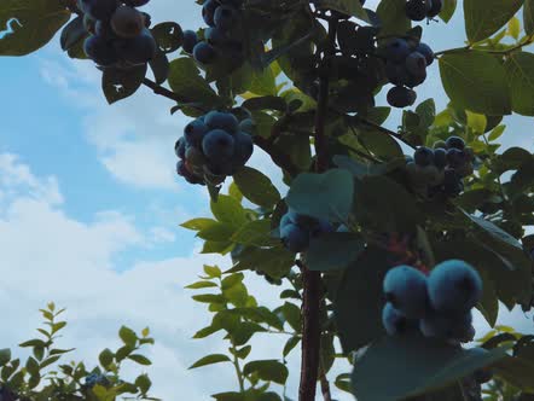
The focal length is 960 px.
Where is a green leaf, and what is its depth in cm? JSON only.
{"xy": [361, 300], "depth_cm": 31.6}
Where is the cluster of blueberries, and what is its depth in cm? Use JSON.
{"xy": [431, 301], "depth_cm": 28.2}
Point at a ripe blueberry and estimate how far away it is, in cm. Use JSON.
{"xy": [454, 286], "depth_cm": 28.1}
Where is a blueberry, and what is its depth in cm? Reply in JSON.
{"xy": [448, 326], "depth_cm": 28.7}
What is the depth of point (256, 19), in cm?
41.9
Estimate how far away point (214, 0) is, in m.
0.445
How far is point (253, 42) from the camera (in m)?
0.416
